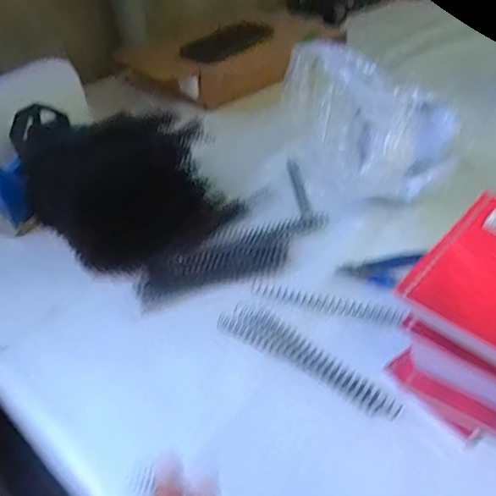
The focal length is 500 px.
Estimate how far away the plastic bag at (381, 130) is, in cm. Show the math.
Edges: (286, 72), (450, 169)
Physical size ≈ 22.0 cm
Size in pixels = √((450 - 286)² + (169 - 72)²) = 191 px
Depth = focal length · physical size / size in pixels = 500 · 22.0 / 191 = 57.6 cm
